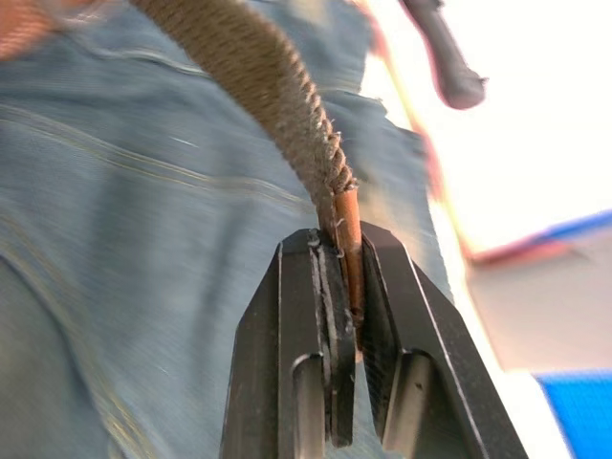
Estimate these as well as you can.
the spot at pixel <180, 329> depth (from camera): 17 centimetres
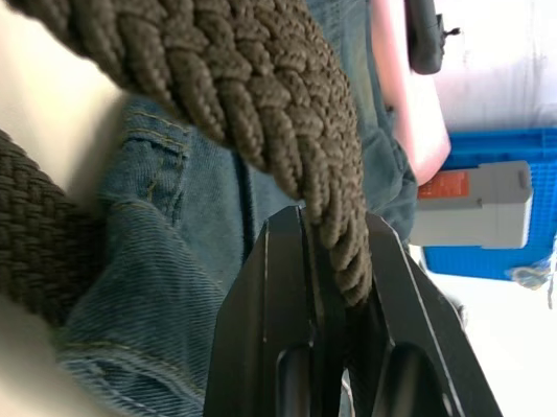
the spot at pixel <100, 381> depth (from camera): 10 centimetres
